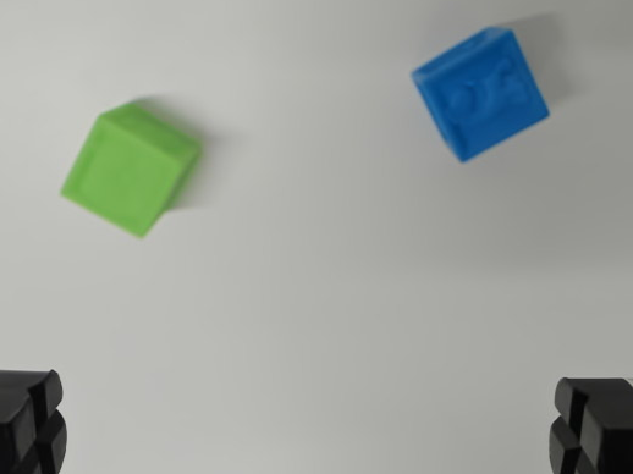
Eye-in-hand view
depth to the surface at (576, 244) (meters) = 0.423
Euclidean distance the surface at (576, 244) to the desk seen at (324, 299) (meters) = 0.177
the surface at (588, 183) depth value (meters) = 0.409
